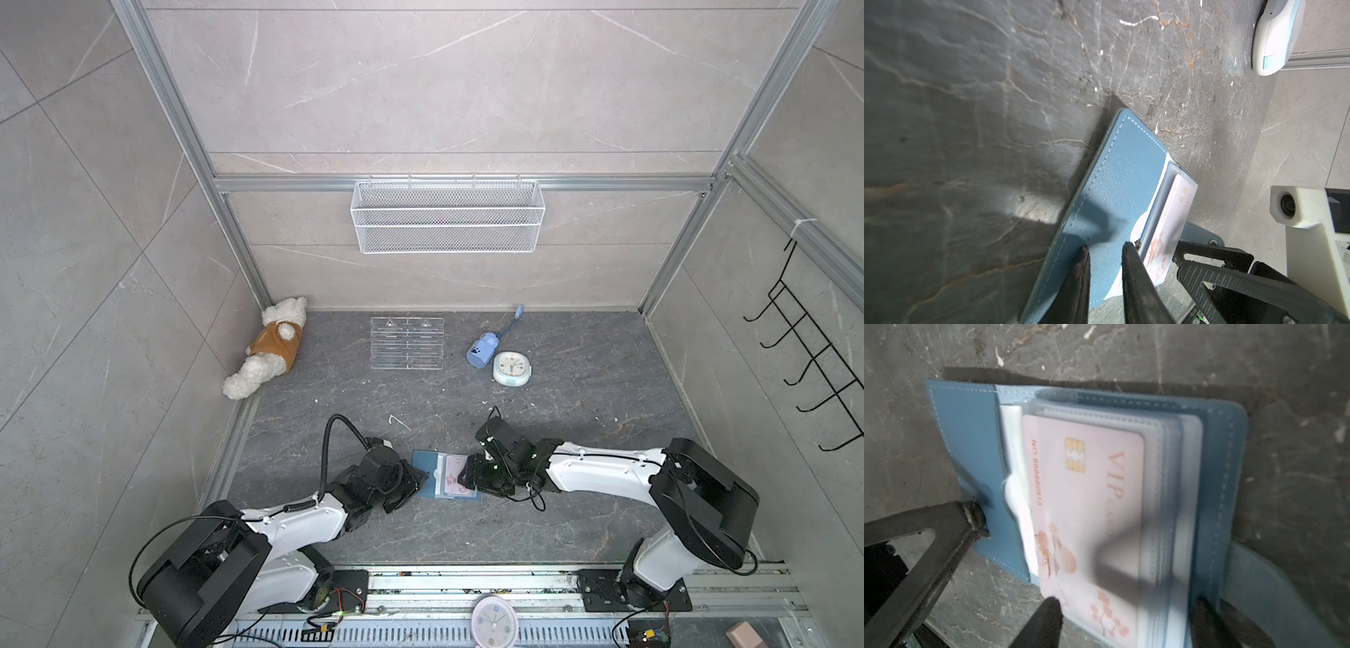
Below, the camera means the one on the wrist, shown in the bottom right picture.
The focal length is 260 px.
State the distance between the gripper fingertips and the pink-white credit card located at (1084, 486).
From the end effector fingertips to the pink-white credit card located at (1084, 486) it is 4.4 cm.
